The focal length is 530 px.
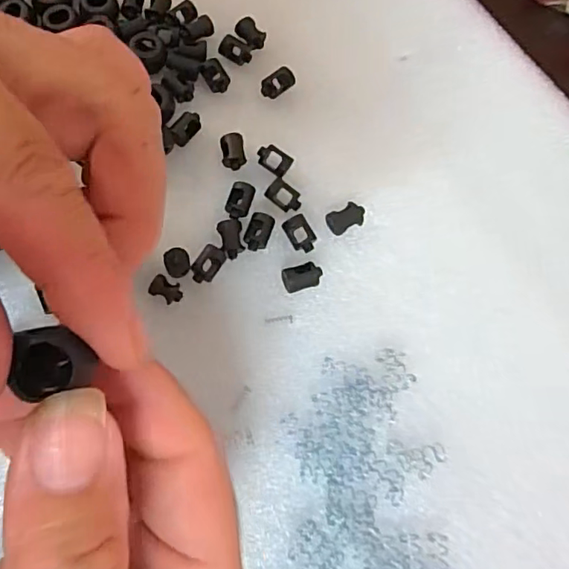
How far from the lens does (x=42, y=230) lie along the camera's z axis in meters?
0.09

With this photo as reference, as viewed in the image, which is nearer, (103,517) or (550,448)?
(103,517)

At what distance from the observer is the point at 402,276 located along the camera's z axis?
226 mm

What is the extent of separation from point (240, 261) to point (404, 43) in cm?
13.3

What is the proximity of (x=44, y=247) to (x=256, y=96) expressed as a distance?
0.16m

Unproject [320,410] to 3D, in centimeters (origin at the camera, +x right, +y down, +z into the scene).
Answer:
(1.1, 4.4, 20.4)

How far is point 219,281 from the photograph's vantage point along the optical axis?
0.682 ft

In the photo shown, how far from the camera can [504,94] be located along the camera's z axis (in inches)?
9.79

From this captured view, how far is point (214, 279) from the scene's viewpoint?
20.7 cm

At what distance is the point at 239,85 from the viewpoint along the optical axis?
0.23 m

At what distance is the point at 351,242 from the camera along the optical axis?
0.22 metres

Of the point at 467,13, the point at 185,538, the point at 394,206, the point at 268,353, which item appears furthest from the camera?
the point at 467,13

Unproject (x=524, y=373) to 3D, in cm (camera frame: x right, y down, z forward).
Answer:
(8.9, 3.1, 22.6)

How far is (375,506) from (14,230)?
16.1cm

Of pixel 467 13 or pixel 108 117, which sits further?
pixel 467 13

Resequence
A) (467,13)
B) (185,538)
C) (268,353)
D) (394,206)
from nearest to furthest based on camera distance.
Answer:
(185,538) < (268,353) < (394,206) < (467,13)

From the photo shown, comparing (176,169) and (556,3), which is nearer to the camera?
(176,169)

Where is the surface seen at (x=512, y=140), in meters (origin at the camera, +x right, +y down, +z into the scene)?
(0.098, -0.065, 0.245)

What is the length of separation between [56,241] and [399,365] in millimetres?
152

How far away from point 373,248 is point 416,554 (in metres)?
0.11

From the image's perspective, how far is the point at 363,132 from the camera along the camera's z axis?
0.782 ft

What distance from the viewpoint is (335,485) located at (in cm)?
20.0

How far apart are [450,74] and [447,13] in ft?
0.11
